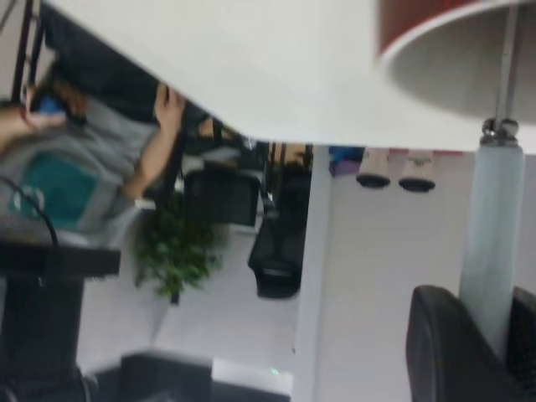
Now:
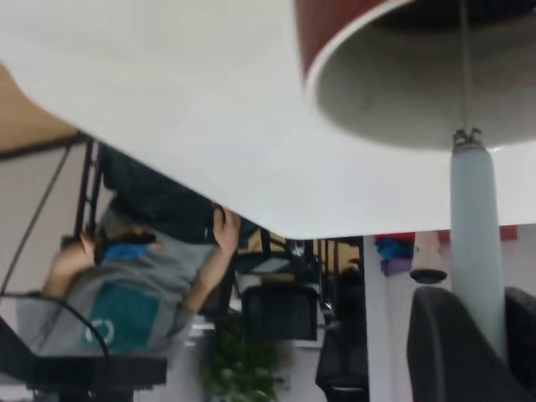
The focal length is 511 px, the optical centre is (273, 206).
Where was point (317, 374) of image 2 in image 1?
[250, 257]
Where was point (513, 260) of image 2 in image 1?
[455, 174]
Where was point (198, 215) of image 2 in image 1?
[146, 93]
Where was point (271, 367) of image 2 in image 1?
[206, 246]
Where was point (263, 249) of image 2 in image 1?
[214, 137]
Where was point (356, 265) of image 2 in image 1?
[301, 159]
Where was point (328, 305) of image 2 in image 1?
[270, 195]
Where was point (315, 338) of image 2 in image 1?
[253, 225]
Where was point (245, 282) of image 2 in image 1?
[188, 164]
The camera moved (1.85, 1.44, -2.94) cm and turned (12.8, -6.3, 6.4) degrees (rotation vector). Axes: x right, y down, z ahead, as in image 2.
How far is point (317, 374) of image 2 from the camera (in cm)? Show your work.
In image 1: (250, 257)
Lens distortion: small
With the camera's turn undone = (250, 257) rotated by (-12.8, 6.3, -6.4) degrees = (319, 376)
Parallax in x = 319 − 317 = 2 px, too small to triangulate
Depth by eye ≈ 340.6 cm
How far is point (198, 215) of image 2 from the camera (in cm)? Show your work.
In image 1: (146, 93)
Lens distortion: small
With the camera's turn undone = (146, 93) rotated by (-12.8, 6.3, -6.4) degrees = (201, 221)
Parallax in y = 221 − 215 = 6 px, too small to triangulate
Depth by eye ≈ 139.5 cm
